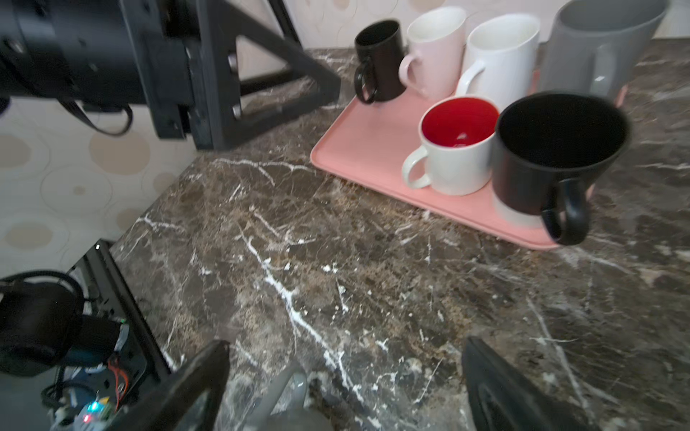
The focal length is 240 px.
Input: Getting the small matte black ceramic mug located at x=382, y=66 to the grey mug located at x=597, y=57 means moving it which way on screen, right or left?
a. right
b. left
Output: a
Input: What lateral direction should the gripper take to retreat from the white mug located at x=499, y=61?
a. left
b. right
Output: a
Input: So in this shot, is the handle located at x=569, y=229 right or left of the small matte black ceramic mug located at x=382, y=66?
a. right
b. left
Output: a
Input: In the frame, which way do you look from the handle located at x=569, y=229 to find the small matte black ceramic mug located at x=382, y=66: down or up?
a. down
b. up
Output: b
Input: Toward the handle located at x=569, y=229: does the white mug located at x=499, y=61 go closer to the camera or farther from the camera?
a. closer
b. farther
Output: a
Input: Which direction on screen, down or up, brings the handle located at x=569, y=229 to the grey mug located at x=597, y=57?
a. down
b. up
Output: b
Input: The handle located at x=569, y=229 stays put while the small matte black ceramic mug located at x=382, y=66 is moved to it. Is that move closer to the camera or farther from the camera?
a. farther
b. closer
Output: b
